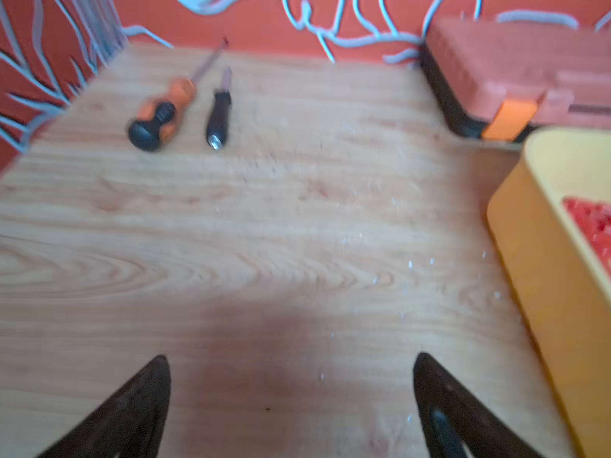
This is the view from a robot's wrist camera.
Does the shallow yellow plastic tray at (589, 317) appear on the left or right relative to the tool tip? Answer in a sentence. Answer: For alignment with the shallow yellow plastic tray at (589, 317), the direction of travel is right.
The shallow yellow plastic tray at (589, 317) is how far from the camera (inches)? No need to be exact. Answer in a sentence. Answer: Seen from the camera, the shallow yellow plastic tray at (589, 317) lies at a depth of 5 inches.
